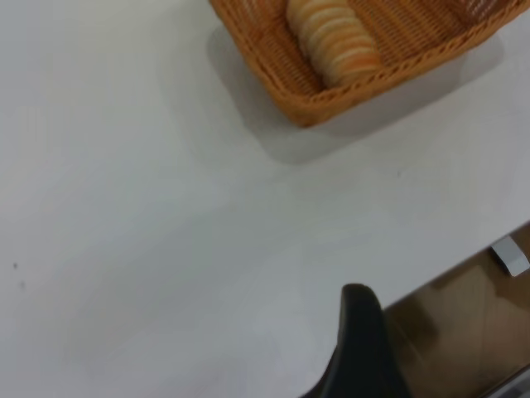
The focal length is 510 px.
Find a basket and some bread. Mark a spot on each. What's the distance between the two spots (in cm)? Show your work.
Basket: pixel (306, 104), depth ≈ 42.2 cm
Bread: pixel (332, 37), depth ≈ 50.2 cm
Difference across the image ≈ 8.6 cm
Depth difference = 50.2 - 42.2 = 8.0 cm
Straight-line distance = √(difference across the image² + depth difference²) = √(8.6² + 8.0²) = 11.7 cm
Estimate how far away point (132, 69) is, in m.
0.553
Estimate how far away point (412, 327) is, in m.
1.287
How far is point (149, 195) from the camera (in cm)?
48.8
